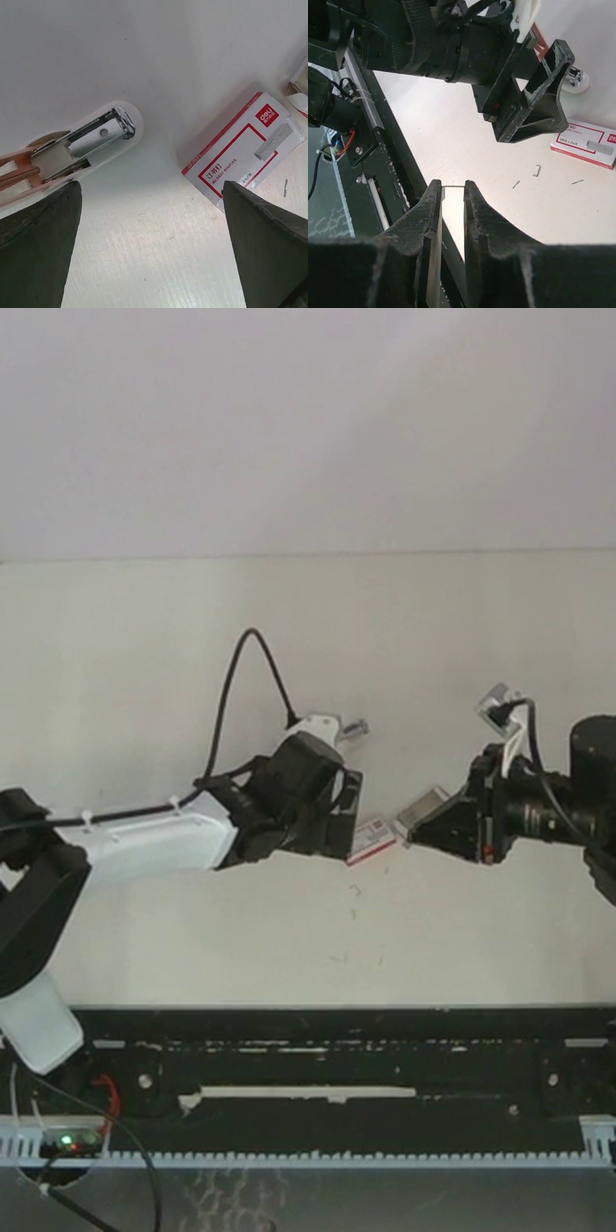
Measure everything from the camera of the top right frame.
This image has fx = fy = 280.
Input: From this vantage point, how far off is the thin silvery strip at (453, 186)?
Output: Around 384 millimetres.
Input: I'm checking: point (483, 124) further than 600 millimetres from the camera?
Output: No.
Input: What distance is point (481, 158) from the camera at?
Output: Around 373 millimetres.
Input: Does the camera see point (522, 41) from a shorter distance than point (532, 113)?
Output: Yes.
